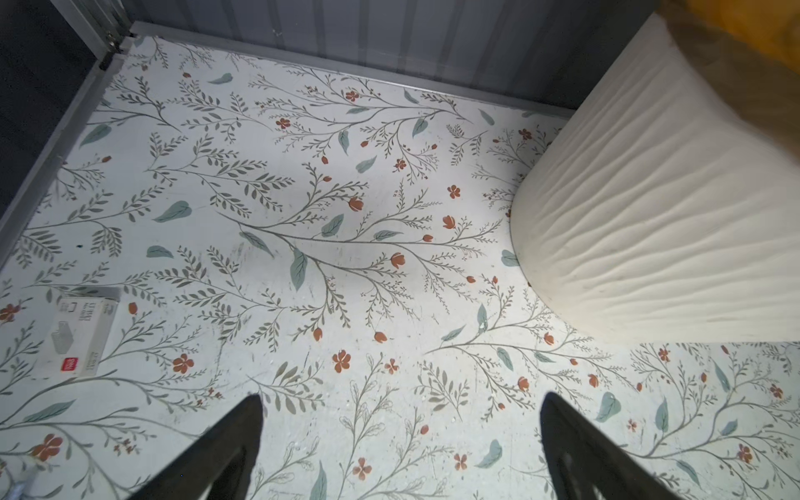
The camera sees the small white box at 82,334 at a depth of 21.4 centimetres.
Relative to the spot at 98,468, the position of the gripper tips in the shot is higher.
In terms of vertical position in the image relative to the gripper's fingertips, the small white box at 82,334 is further up.
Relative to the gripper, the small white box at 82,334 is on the left.
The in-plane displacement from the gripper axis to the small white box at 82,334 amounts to 24.1 centimetres left and 6.2 centimetres down.
